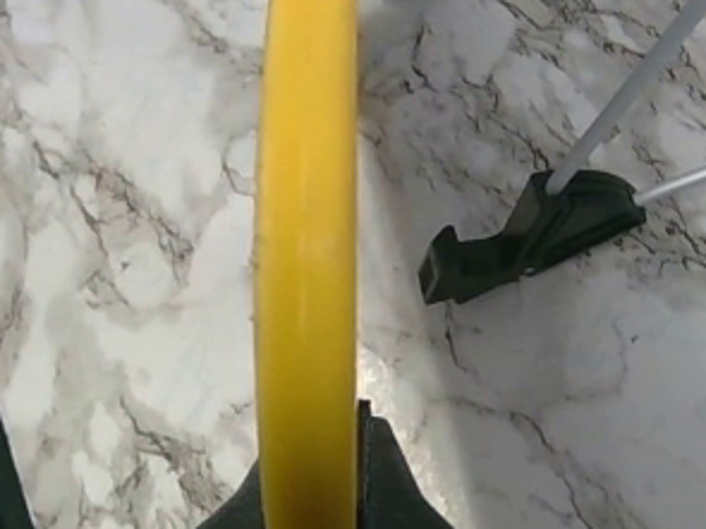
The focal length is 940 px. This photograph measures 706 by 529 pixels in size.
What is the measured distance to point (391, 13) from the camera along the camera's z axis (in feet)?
1.25

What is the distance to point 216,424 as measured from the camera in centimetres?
35.8

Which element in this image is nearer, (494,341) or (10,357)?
(494,341)

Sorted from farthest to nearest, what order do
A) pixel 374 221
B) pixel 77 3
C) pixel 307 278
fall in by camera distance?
1. pixel 77 3
2. pixel 374 221
3. pixel 307 278

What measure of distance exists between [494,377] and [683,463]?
6.7 cm

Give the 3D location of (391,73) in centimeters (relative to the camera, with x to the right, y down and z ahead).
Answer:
(1.5, -7.4, 37.2)

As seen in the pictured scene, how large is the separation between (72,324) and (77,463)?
0.06 m

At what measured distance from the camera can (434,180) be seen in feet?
1.14

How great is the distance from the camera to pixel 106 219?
42.3 cm

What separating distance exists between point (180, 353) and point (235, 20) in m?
0.15

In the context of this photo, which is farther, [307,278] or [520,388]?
[520,388]

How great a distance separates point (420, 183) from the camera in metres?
0.35

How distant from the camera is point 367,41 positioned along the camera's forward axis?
1.260 ft

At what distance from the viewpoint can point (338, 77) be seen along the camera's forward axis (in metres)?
0.06

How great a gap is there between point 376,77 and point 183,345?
13.2 cm

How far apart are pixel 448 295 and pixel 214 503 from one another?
120mm

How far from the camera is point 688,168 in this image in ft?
0.99

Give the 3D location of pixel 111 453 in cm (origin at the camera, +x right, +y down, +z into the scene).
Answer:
(-9.8, 7.7, 37.9)

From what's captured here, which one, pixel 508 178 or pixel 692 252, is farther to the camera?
pixel 508 178

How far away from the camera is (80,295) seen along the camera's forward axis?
415 mm

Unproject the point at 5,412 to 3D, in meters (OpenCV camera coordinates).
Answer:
(-0.153, 0.066, 0.415)

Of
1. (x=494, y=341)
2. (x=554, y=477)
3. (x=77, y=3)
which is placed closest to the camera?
(x=554, y=477)

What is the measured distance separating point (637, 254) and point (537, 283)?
0.03m
